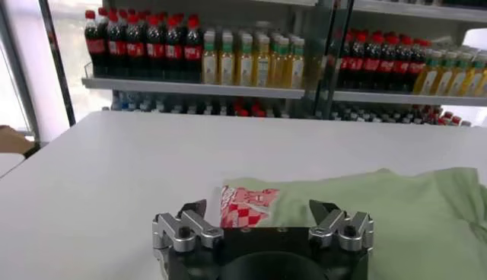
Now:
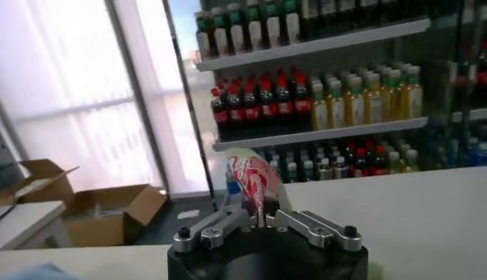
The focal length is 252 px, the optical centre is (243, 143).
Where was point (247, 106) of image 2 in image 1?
[129, 40]
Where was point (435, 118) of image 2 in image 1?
[309, 91]
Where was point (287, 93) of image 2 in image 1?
[176, 35]
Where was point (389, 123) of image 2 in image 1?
[272, 89]
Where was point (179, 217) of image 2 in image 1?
hidden
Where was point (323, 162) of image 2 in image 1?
hidden
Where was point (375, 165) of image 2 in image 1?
hidden
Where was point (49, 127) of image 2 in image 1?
out of view
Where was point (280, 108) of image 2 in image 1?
[167, 51]
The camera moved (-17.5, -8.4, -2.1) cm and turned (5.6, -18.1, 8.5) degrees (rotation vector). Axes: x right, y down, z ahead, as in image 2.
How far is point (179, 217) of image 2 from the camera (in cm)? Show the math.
Match in image 1: hidden, so can't triangulate
Estimated depth ≈ 193.3 cm
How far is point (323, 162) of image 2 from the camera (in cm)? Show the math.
Match in image 1: hidden, so can't triangulate
Estimated depth ≈ 112.6 cm
